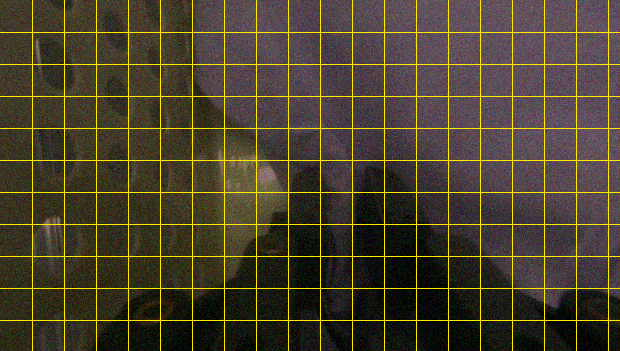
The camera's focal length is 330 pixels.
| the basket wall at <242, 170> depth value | 0.11 m |
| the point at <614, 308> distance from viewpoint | 0.06 m |
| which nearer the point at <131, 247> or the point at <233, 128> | the point at <131, 247> |
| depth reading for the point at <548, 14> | 0.10 m |
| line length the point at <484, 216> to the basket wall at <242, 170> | 0.08 m |
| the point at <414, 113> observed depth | 0.10 m |
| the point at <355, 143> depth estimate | 0.10 m |
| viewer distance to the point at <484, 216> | 0.10 m |
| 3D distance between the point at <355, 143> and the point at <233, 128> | 0.04 m |
